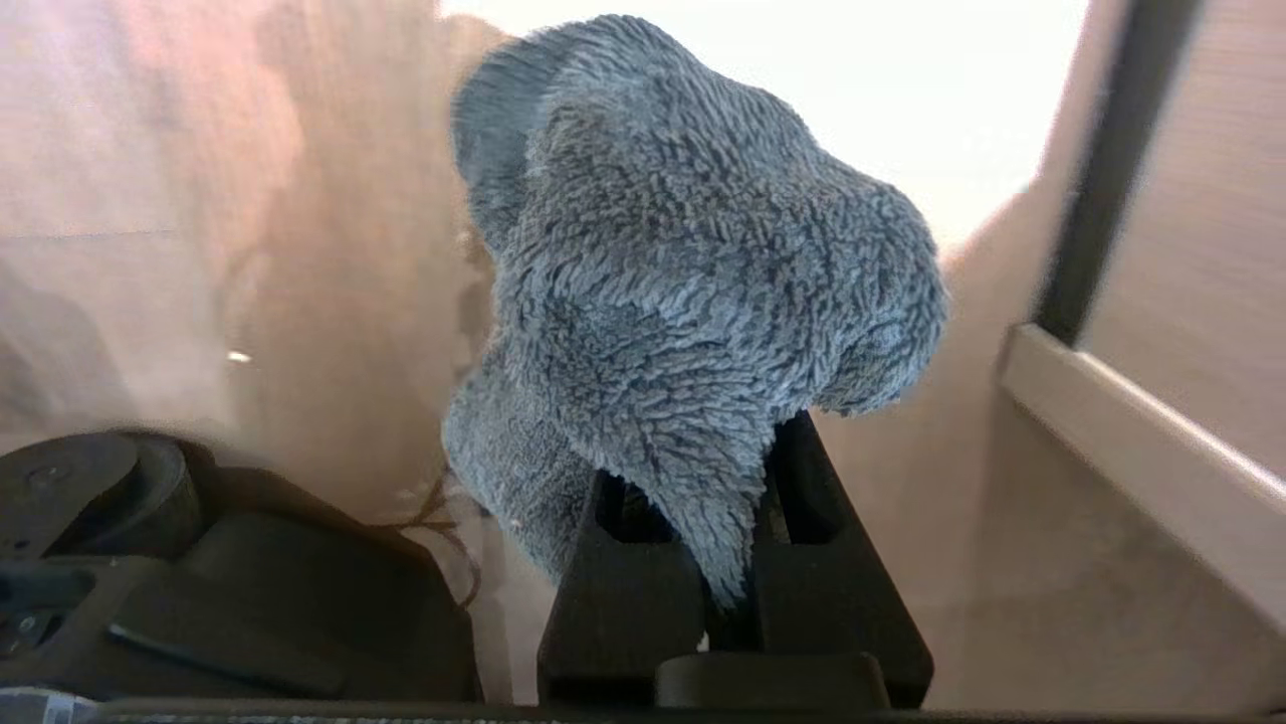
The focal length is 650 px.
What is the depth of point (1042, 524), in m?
0.636
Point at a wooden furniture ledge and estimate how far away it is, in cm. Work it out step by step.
Position in the image: (1125, 433)
Edges: (1132, 503), (1200, 426)
Size in pixels = √((1200 - 1132)² + (503 - 426)²) = 103 px
Actual size ≈ 6.4 cm
Distance from the camera = focal length × actual size / size in pixels = 650 × 6.4 / 103 = 40.4 cm
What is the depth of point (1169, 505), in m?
0.389
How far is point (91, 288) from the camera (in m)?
0.430
